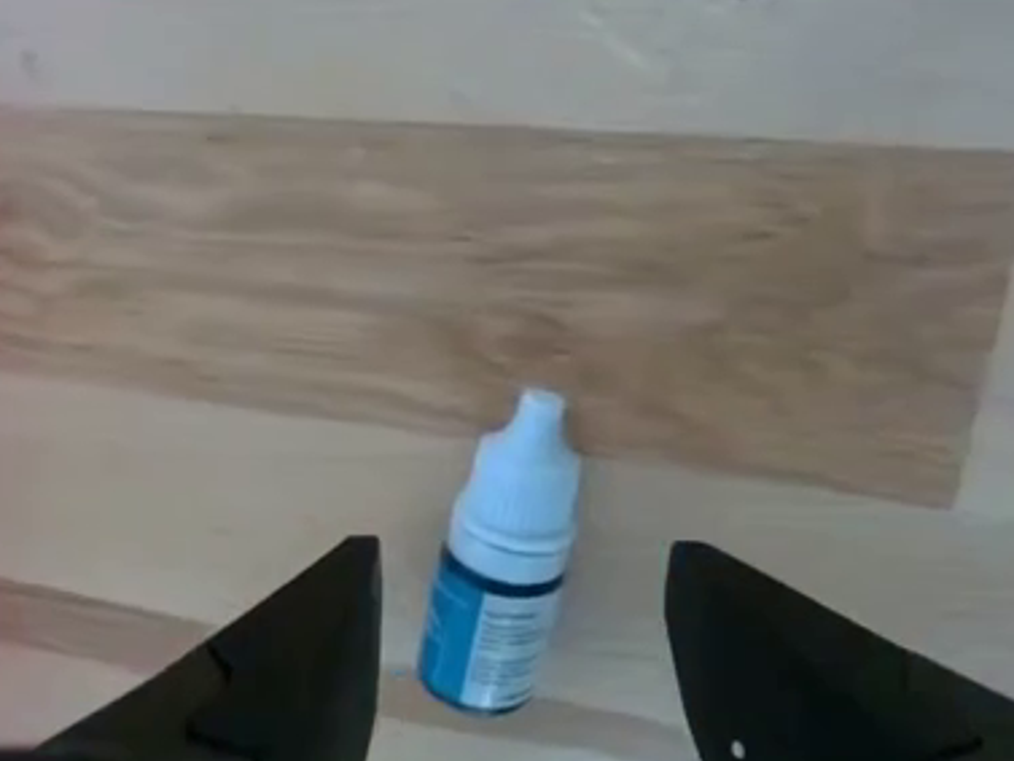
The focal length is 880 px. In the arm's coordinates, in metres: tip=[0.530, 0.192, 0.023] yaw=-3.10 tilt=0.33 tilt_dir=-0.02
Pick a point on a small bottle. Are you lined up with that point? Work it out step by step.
Small bottle: pixel (512, 517)
Going straight down, the gripper lands at: (556, 528)
Gap right in the picture ~ -0.006 m
Gap up in the picture ~ 0.001 m
Picture right, in the arm's axes = (cos(yaw), sin(yaw)) = (cos(-3.10), sin(-3.10)) = (-0.999, -0.042)
Picture up, in the arm's axes = (-sin(yaw), cos(yaw)) = (0.042, -0.999)
Move = gap right * picture right + gap up * picture up = -0.006 * (-0.999, -0.042) + 0.001 * (0.042, -0.999) = (0.006, -0.001) m
New position = tip + move = (0.530, 0.192) + (0.006, -0.001) = (0.536, 0.191) m
Distance to move = sqrt(0.006**2 + (-0.001)**2) = 0.006 m
Lined up (within 0.02 m)? 0.006 < 0.02, so yes
